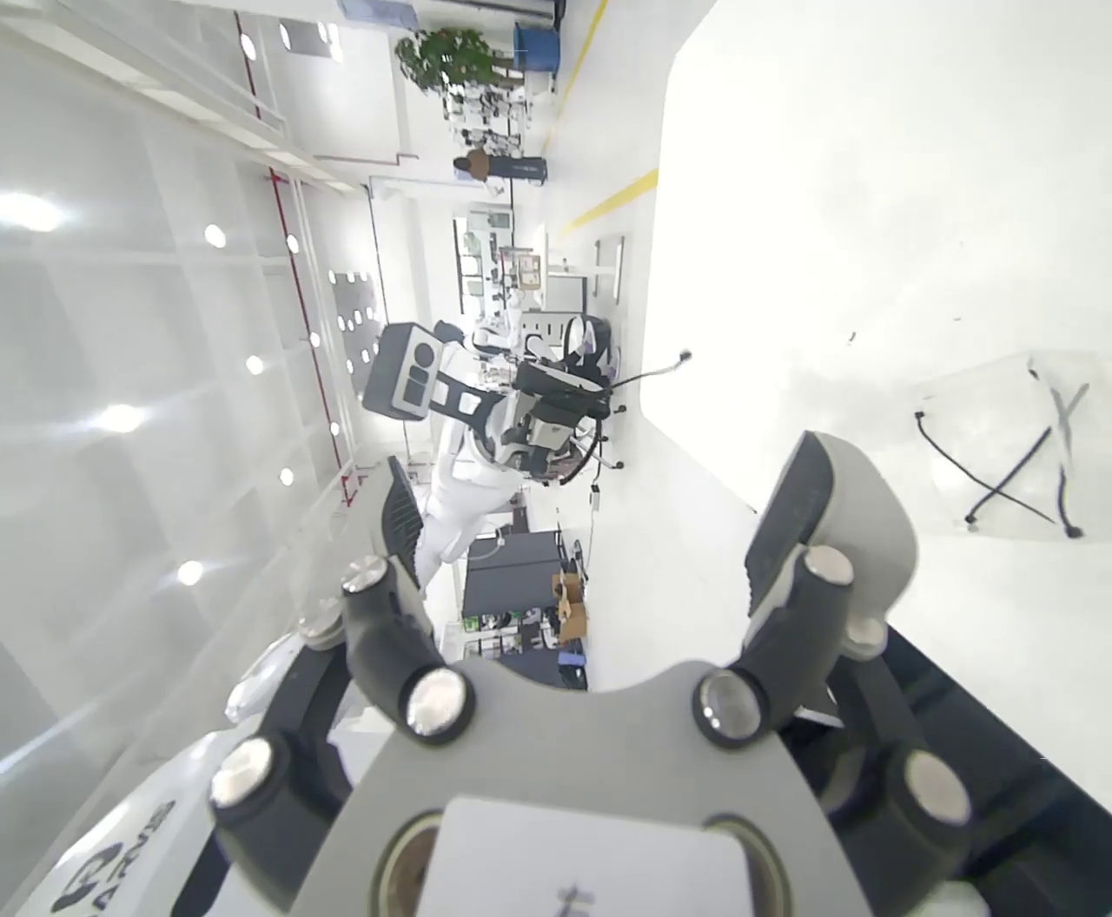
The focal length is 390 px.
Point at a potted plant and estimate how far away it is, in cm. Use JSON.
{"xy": [441, 58], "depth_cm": 421.8}
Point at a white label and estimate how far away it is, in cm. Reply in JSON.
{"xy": [499, 858], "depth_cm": 4.5}
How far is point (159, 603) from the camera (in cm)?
379.1
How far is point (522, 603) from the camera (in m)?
4.896
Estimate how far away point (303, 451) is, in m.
5.969
